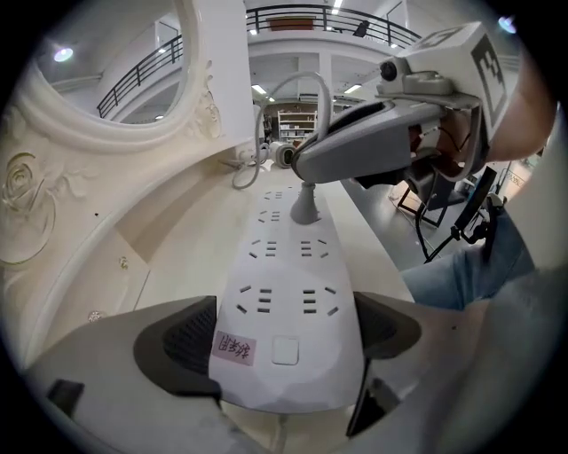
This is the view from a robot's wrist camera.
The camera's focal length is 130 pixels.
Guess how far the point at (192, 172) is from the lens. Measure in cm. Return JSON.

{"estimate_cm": 31.3}

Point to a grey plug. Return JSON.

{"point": [304, 204]}

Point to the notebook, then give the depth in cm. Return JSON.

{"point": null, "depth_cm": null}

